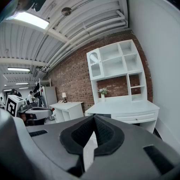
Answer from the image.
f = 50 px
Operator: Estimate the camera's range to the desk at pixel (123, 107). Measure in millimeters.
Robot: 657
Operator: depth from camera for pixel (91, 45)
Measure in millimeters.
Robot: 1390
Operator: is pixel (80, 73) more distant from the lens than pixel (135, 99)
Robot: yes
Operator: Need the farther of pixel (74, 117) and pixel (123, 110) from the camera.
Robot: pixel (74, 117)
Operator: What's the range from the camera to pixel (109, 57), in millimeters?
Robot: 1099
